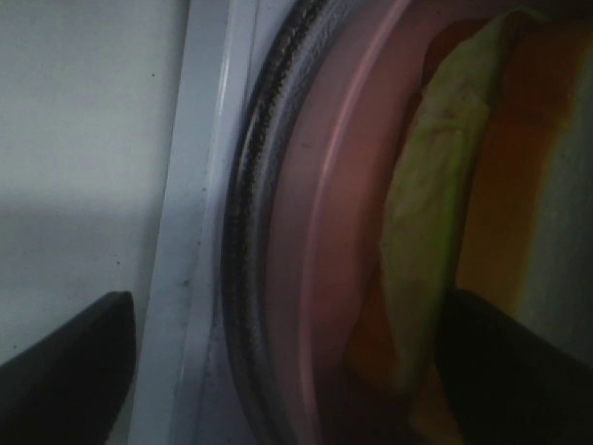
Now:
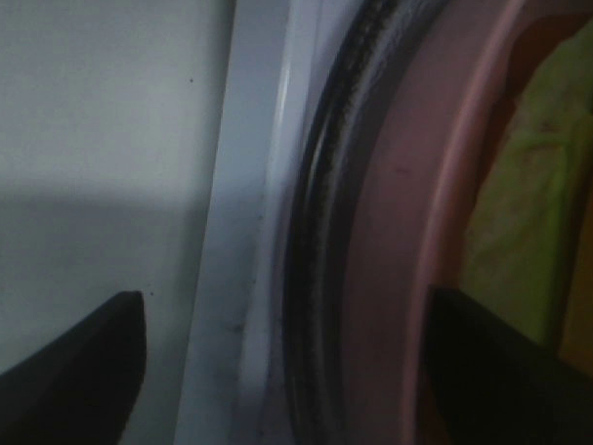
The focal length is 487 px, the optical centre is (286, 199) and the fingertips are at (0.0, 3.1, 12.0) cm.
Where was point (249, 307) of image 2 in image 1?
[195, 265]
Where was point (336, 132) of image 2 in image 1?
[268, 118]
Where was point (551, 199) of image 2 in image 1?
[449, 175]
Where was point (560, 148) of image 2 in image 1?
[457, 132]
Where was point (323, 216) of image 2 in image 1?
[256, 188]
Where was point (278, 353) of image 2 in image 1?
[220, 307]
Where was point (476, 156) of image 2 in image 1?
[392, 139]
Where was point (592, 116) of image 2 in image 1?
[485, 105]
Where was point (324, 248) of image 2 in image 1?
[257, 216]
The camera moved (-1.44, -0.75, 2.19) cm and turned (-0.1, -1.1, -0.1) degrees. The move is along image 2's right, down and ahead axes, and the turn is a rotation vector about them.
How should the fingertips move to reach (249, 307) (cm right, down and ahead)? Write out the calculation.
Same point in image 1: (195, 265)
Lens distortion: small
Corrected for the turn = (195, 265) rotated by (0.1, 1.1, 0.1) degrees = (205, 264)
Shift in x = 205 - 249 = -44 px
Pixels from centre = 205 - 286 = -81 px
Depth = (focal length · move right - pixels from centre · move ahead) / shift = (487 · (-1.44) - (-81) · 2.19) / (-44) = (-701.28 - (-177.39)) / (-44) = -523.89 / (-44) = 11.9 cm
Right of the camera = (x - centre x) · depth / focal length = (249 - 286) · 11.9 / 487 = -0.9 cm
Down from the camera = (y - centre y) · depth / focal length = (307 - 199) · 11.9 / 487 = 2.6 cm
From the fingertips = (right, down, depth) - fingertips = (-0.9, 2.6, 11.9) - (0.0, 3.1, 12.0) = (-0.9, -0.5, -0.1) cm
Would the fingertips close on that exact spot? yes
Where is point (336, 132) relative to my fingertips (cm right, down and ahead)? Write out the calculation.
Same point in image 1: (268, 118)
Lens distortion: small
Corrected for the turn = (268, 118) rotated by (0.1, 1.1, 0.1) degrees = (277, 117)
Shift in x = 277 - 336 = -59 px
Pixels from centre = 277 - 286 = -9 px
Depth = (focal length · move right - pixels from centre · move ahead) / shift = (487 · (-1.44) - (-9) · 2.19) / (-59) = (-701.28 - (-19.71)) / (-59) = -681.57 / (-59) = 11.6 cm
Right of the camera = (x - centre x) · depth / focal length = (336 - 286) · 11.6 / 487 = 1.2 cm
Down from the camera = (y - centre y) · depth / focal length = (132 - 199) · 11.6 / 487 = -1.6 cm
From the fingertips = (right, down, depth) - fingertips = (1.2, -1.6, 11.6) - (0.0, 3.1, 12.0) = (1.2, -4.7, -0.4) cm
Would the fingertips close on that exact spot? no
